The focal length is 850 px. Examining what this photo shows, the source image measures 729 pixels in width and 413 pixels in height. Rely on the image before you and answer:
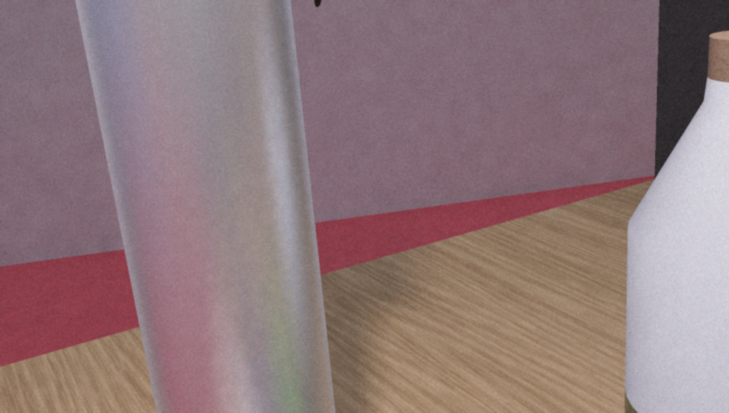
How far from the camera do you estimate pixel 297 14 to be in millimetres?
2803

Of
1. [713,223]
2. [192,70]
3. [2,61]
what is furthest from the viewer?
[2,61]

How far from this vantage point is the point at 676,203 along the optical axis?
33.1 centimetres

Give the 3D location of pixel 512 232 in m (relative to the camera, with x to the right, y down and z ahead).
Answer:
(0.178, 0.031, 1.021)

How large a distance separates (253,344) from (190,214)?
0.179 ft

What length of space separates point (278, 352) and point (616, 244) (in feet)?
2.36

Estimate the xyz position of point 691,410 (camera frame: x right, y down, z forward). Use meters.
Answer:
(0.130, 0.081, 0.338)

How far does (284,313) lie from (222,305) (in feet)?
0.08

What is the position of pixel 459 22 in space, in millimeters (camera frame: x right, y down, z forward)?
(326, -629, 2914)

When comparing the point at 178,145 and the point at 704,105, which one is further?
the point at 704,105

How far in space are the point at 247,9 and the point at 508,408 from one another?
0.47 meters

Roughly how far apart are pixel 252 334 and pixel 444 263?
65.4 cm

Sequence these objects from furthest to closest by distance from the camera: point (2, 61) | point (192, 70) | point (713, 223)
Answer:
1. point (2, 61)
2. point (713, 223)
3. point (192, 70)

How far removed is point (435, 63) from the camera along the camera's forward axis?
2940mm

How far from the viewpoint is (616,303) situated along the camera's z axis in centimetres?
81.7

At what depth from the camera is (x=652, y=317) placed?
1.123 ft

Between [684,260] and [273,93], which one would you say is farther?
[684,260]

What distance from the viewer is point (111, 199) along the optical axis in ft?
9.40

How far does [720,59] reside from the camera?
32.1 centimetres

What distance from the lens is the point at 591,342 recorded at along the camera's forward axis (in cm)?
74.9

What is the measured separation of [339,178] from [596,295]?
218.9cm

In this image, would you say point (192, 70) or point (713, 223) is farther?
point (713, 223)

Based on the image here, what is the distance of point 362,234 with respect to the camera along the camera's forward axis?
287.2 centimetres
